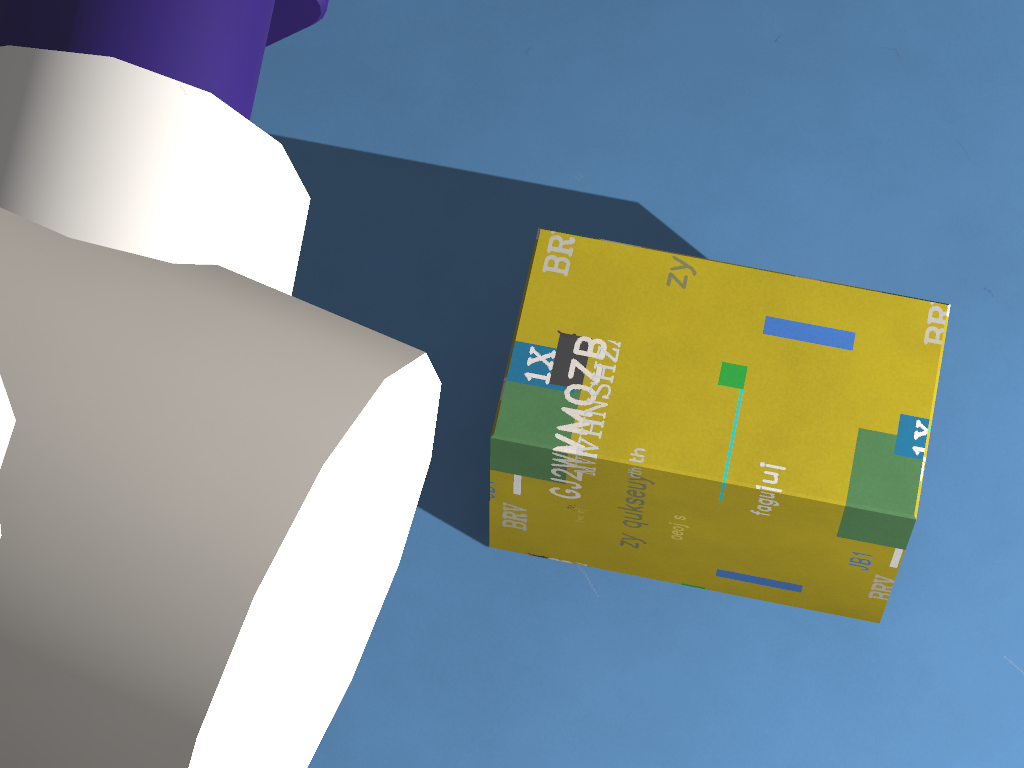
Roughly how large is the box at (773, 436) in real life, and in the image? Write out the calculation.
Real size ≈ 11.7 cm
Opposite edges: (502, 386), (924, 465)
Apparent size = sqrt((924 - 502)^2 + (465 - 386)^2) = 429 px
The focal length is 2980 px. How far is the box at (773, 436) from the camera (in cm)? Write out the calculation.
Depth = focal length * real size / apparent size = 2980 * 11.7 / 429 = 81.3 cm
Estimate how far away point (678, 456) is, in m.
0.809
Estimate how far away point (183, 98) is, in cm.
52.1
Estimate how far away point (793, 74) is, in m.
0.955
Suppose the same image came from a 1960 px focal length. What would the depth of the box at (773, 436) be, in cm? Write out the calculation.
Depth = focal length * real size / apparent size = 1960 * 11.7 / 429 = 53.5 cm
